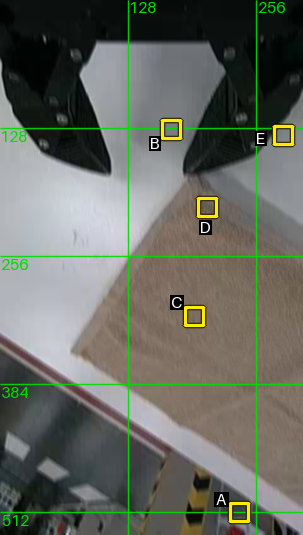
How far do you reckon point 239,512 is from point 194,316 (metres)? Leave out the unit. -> 2.288
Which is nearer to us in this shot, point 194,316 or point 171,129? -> point 171,129
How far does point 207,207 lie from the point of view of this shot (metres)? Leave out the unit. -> 0.206
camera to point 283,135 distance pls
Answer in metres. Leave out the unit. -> 0.174
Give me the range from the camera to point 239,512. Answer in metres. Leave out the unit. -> 1.832
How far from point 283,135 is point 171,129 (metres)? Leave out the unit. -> 0.075
